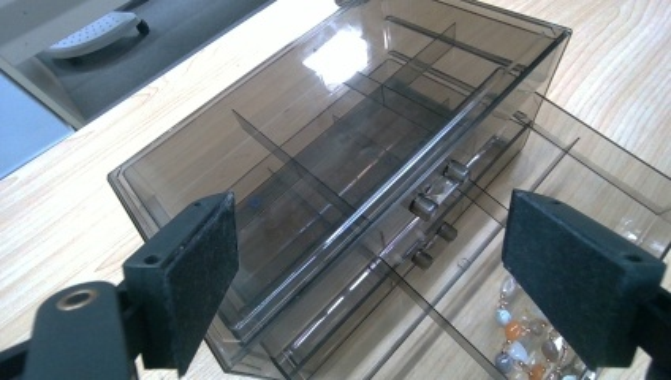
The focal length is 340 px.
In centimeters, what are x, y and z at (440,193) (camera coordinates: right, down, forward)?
(5.1, 0.2, 16.7)

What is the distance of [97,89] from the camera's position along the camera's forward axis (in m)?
1.53

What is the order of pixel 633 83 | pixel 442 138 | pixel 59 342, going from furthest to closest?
pixel 633 83 > pixel 442 138 > pixel 59 342

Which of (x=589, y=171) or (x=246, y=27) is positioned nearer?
(x=589, y=171)

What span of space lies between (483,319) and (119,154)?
14.11 inches

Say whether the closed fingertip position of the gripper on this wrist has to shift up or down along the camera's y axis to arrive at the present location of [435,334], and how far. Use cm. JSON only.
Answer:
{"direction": "down", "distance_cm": 8.2}

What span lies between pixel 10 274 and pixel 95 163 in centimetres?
11.8

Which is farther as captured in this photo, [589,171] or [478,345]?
[589,171]

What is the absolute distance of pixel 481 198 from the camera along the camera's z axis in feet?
0.83

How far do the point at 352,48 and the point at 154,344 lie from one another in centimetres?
23.9

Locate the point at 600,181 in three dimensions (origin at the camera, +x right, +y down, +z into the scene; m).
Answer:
(0.191, -0.007, 0.246)

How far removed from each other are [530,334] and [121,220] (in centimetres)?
32.5

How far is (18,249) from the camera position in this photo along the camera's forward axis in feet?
0.99

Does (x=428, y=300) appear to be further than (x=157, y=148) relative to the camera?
Yes

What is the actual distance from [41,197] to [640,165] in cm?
51.5

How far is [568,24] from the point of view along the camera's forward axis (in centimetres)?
33.4

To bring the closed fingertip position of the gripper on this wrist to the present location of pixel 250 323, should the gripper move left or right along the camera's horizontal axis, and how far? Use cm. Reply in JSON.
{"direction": "left", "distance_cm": 4.2}

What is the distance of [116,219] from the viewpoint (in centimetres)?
30.2

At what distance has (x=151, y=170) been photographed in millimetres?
201

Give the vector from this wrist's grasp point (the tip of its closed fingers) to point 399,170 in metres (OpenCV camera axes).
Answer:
(0.019, -0.017, 0.042)

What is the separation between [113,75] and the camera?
5.127 feet

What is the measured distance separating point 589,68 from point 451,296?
0.24 metres

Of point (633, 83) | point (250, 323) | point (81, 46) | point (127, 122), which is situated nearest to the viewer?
point (250, 323)

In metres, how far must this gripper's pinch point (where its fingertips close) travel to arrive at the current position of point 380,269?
0.09

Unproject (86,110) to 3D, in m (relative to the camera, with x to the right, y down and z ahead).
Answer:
(-1.066, -0.343, 1.455)

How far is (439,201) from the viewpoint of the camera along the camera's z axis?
0.542 feet

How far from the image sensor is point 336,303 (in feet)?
0.55
